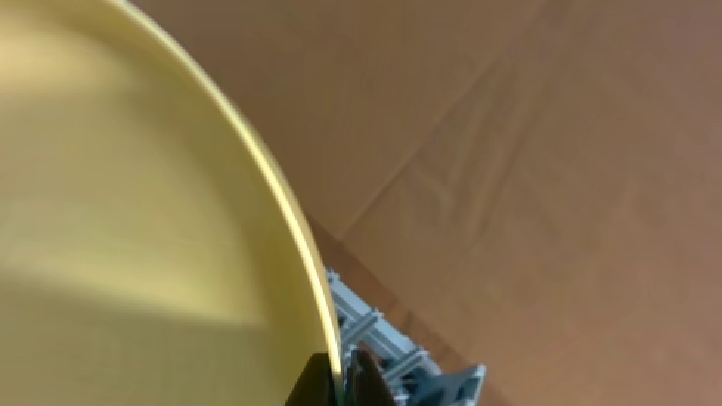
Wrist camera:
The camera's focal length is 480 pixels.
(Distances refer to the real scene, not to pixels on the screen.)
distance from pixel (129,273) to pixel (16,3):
8 cm
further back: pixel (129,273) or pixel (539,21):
pixel (539,21)
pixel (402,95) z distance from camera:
48 cm
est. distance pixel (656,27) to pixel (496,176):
17 cm
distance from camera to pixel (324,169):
56 cm
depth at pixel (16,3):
12 cm
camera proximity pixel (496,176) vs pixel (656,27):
pixel (656,27)
